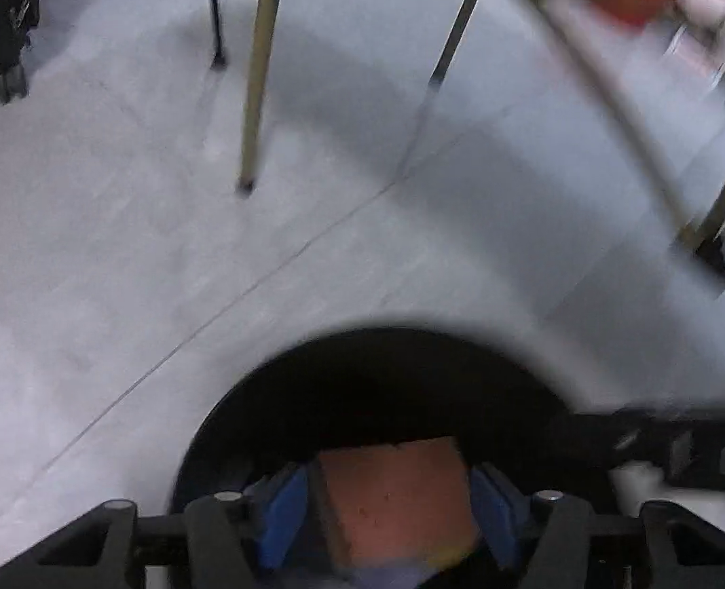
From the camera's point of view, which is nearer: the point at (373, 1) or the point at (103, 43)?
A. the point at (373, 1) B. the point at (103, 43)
B
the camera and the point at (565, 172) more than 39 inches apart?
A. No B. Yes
A
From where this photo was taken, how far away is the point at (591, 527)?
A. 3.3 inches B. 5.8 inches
A
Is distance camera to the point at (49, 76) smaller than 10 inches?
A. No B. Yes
A
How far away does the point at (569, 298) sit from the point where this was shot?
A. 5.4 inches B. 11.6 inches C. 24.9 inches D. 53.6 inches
C
